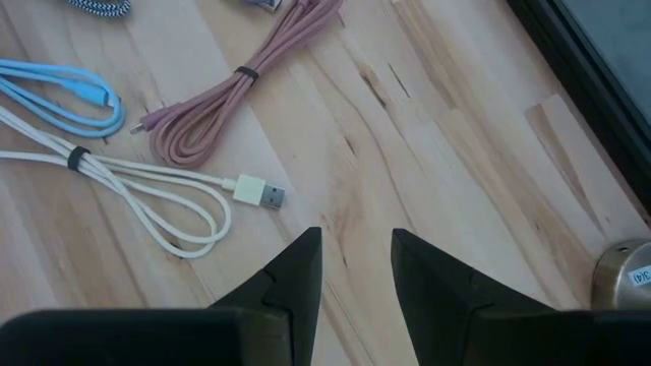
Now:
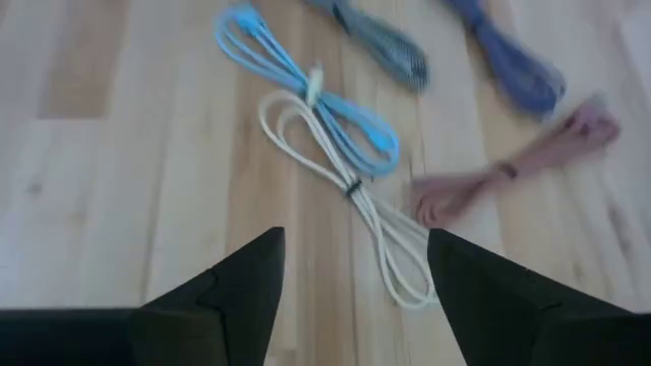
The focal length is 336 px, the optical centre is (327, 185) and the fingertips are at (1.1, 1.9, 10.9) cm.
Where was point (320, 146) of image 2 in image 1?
[14, 127]
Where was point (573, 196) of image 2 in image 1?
[329, 77]
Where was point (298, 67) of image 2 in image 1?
out of view
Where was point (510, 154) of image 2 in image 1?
[252, 54]
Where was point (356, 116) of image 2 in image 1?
[49, 75]
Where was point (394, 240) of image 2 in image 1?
[152, 194]
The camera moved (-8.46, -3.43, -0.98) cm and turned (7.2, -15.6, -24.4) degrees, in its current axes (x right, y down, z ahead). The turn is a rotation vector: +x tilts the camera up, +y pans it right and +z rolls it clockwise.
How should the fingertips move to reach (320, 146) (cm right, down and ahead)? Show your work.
Match in image 1: (14, 127)
Lens distortion: small
With the camera's turn undone = (14, 127) rotated by (-7.2, 15.6, 24.4) degrees = (189, 92)
Disparity in x = 189 - 320 = -131 px
Pixels from centre = 189 - 327 = -138 px
Depth = (focal length * move right - pixels from centre * move ahead) / disparity = (336 * (-8.46) - (-138) * (-0.98)) / (-131) = (-2842.56 - 135.24) / (-131) = -2977.8 / (-131) = 22.7 cm
Right of the camera = (x - centre x) * depth / focal length = (320 - 327) * 22.7 / 336 = -0.5 cm
Down from the camera = (y - centre y) * depth / focal length = (146 - 185) * 22.7 / 336 = -2.6 cm
From the fingertips = (right, down, depth) - fingertips = (-0.5, -2.6, 22.7) - (1.1, 1.9, 10.9) = (-1.6, -4.5, 11.8) cm
Between the fingers? no
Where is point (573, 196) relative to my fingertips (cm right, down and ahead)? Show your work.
Match in image 1: (329, 77)
Lens distortion: small
With the camera's turn undone = (329, 77) rotated by (-7.2, 15.6, 24.4) degrees = (456, 147)
Disparity in x = 456 - 573 = -117 px
Pixels from centre = 456 - 327 = 129 px
Depth = (focal length * move right - pixels from centre * move ahead) / disparity = (336 * (-8.46) - 129 * (-0.98)) / (-117) = (-2842.56 - (-126.42)) / (-117) = -2716.14 / (-117) = 23.2 cm
Right of the camera = (x - centre x) * depth / focal length = (573 - 327) * 23.2 / 336 = 17.0 cm
Down from the camera = (y - centre y) * depth / focal length = (196 - 185) * 23.2 / 336 = 0.8 cm
From the fingertips = (right, down, depth) - fingertips = (17.0, 0.8, 23.2) - (1.1, 1.9, 10.9) = (15.9, -1.1, 12.3) cm
Between the fingers? no
